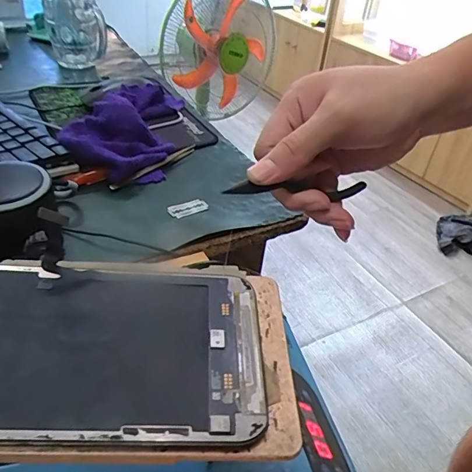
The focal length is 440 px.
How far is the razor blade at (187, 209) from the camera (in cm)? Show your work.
Endpoints: (169, 214), (207, 203)
Actual size ≈ 4.1 cm
Size in pixels = √((207 - 169)² + (214 - 203)²) = 40 px
Depth = focal length · actual size / size in pixels = 440 · 4.1 / 40 = 45.1 cm
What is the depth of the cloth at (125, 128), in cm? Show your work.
Endpoints: (80, 166), (171, 95)
Actual size ≈ 14.7 cm
Size in pixels = √((171 - 80)² + (166 - 95)²) = 115 px
Depth = focal length · actual size / size in pixels = 440 · 14.7 / 115 = 56.2 cm
